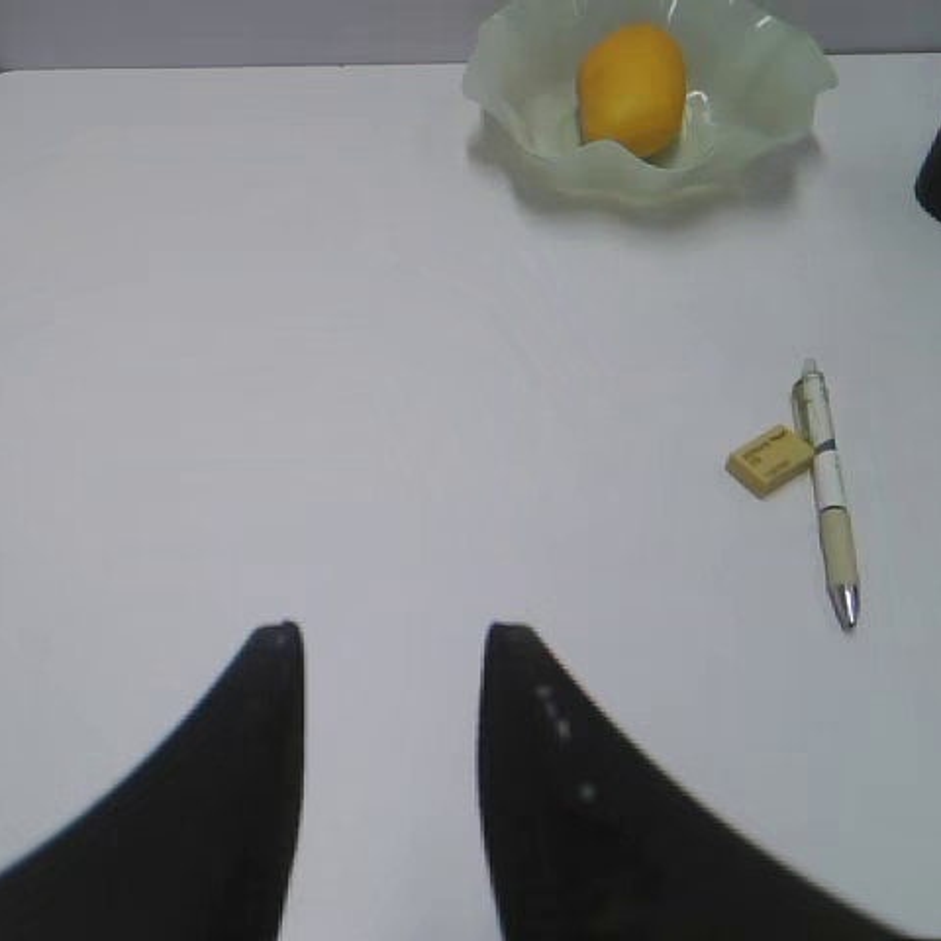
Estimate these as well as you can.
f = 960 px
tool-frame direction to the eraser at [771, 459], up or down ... down
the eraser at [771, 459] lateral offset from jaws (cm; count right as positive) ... +17
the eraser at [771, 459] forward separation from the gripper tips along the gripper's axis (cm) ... 29
